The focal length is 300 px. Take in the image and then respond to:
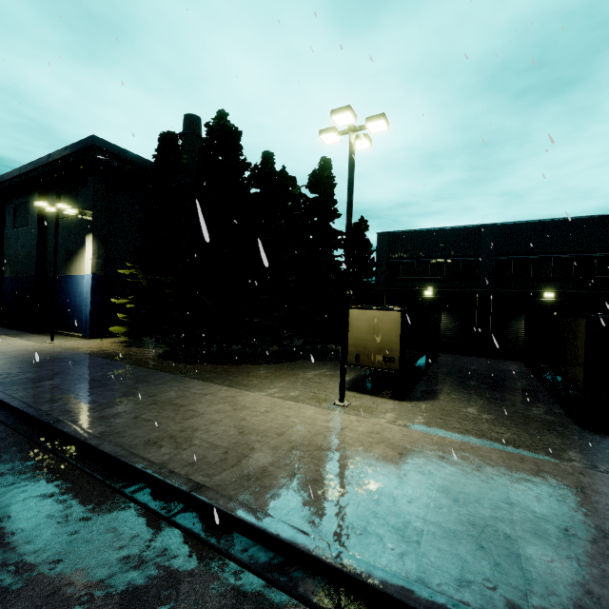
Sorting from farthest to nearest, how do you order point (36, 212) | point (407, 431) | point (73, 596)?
1. point (36, 212)
2. point (407, 431)
3. point (73, 596)

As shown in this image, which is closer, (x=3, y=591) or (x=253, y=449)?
(x=3, y=591)

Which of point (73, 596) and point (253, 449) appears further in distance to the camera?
point (253, 449)

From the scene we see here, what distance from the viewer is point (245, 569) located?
4199 mm

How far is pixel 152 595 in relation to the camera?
380 centimetres

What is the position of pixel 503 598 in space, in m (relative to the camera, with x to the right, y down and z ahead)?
(2.40, 3.53, 3.66)

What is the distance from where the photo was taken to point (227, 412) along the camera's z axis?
9.33 metres

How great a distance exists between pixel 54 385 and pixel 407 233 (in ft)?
82.4

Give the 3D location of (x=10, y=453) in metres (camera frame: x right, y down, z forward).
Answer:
(-6.73, 3.41, 6.98)

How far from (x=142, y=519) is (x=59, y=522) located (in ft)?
4.16

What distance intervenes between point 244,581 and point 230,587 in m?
0.18

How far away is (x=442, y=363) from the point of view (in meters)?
20.2

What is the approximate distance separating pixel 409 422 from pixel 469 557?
545cm

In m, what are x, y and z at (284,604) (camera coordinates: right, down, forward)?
(-0.25, 3.69, 3.74)

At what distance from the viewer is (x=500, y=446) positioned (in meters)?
8.11

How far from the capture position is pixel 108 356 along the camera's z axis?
1788 centimetres

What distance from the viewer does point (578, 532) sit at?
481cm

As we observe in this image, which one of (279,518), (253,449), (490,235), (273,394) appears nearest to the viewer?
(279,518)

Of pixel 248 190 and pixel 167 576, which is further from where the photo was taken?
pixel 248 190

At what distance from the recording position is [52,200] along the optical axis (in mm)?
28797

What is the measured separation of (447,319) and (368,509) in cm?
2237

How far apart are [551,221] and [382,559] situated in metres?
25.4

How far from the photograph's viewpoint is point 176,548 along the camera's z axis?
4516 mm
